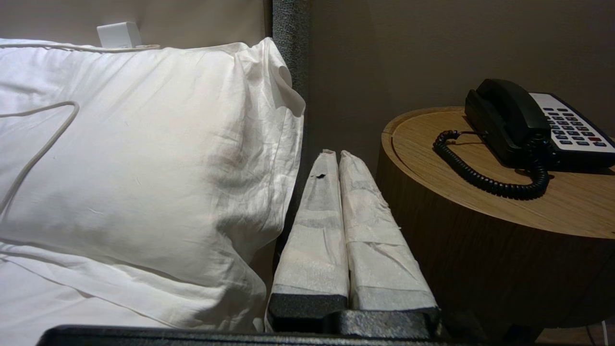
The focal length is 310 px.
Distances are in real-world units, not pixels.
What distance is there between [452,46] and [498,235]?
49.4 cm

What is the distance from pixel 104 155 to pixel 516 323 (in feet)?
1.75

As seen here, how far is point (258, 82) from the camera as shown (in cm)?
47.4

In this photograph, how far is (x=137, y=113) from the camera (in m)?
0.36

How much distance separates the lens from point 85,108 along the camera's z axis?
0.38 m

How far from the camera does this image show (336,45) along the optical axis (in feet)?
2.32

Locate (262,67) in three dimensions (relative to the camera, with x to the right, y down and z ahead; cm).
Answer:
(-7.5, -16.8, 47.5)

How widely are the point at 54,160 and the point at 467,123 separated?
62.1 centimetres

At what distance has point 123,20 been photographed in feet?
1.77

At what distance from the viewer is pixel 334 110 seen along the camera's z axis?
79.2 cm

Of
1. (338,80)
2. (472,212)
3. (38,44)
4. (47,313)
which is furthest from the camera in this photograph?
(338,80)

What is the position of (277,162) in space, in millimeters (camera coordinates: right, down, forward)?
(-49, -24, 456)

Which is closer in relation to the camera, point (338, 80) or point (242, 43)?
point (242, 43)

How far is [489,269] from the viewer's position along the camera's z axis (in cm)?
38.7

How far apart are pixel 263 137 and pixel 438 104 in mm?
502

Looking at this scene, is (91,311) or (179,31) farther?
(179,31)

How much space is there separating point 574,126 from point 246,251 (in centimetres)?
52.7

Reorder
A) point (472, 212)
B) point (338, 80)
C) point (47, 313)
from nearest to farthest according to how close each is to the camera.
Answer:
point (47, 313), point (472, 212), point (338, 80)

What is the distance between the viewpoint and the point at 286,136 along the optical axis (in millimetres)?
467

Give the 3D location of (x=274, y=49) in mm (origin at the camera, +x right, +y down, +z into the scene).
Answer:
(-57, -197, 481)

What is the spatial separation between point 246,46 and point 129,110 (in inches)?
9.56

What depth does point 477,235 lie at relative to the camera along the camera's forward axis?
1.232ft
